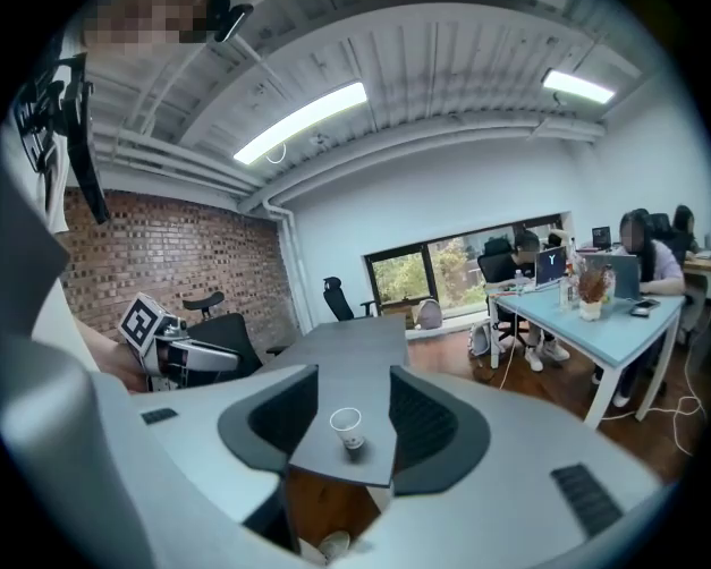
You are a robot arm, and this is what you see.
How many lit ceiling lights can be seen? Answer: Two lights
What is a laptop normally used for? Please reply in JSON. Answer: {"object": "laptop", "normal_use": "working, browsing the internet and running computer programs"}
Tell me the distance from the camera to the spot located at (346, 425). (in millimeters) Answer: around 363mm
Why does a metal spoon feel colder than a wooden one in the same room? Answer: Metal conducts heat away from your hand faster than wood does.
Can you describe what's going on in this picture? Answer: It is a fisheye view of an office with a brick wall, grey and pale blue tables, black chairs, and people sitting at laptops near a window.
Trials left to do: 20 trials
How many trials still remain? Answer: There are 20 trials left to do.
